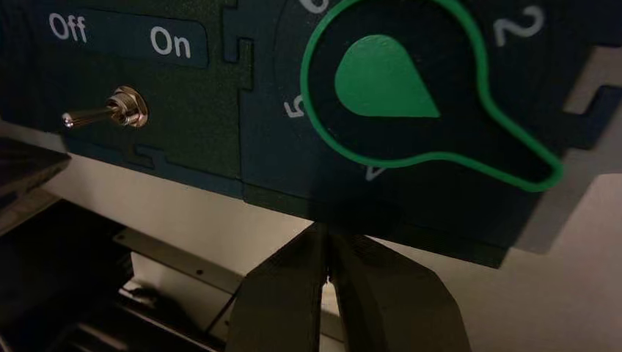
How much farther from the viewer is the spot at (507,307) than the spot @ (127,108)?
The spot at (507,307) is 0.089 m farther back.
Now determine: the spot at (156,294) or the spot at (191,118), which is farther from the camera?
Farther: the spot at (156,294)
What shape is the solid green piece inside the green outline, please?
A teardrop
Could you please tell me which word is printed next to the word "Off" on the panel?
The word "On"
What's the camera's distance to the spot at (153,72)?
The camera is 0.118 m from the spot at (153,72).
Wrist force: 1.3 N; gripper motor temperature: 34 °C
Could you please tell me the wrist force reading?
1.3 N
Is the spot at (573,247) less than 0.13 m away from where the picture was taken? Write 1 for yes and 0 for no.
0
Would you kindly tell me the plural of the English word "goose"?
Geese
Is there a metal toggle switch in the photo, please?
Yes, there is
